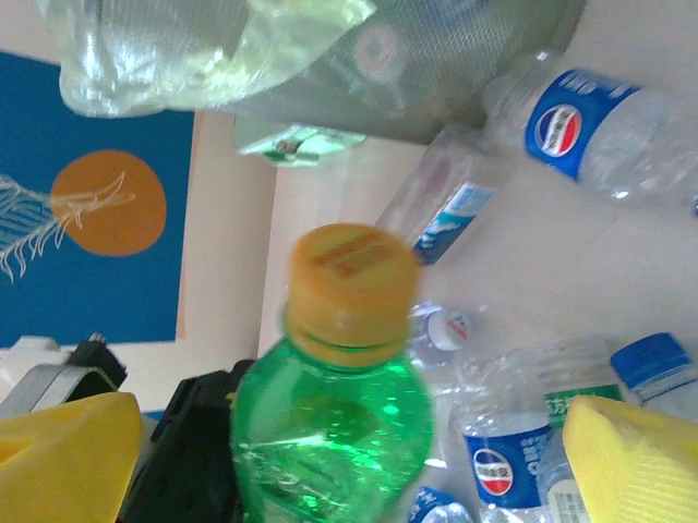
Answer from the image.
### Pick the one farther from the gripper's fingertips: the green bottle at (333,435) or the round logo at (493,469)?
round logo

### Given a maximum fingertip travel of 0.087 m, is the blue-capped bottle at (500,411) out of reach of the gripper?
yes

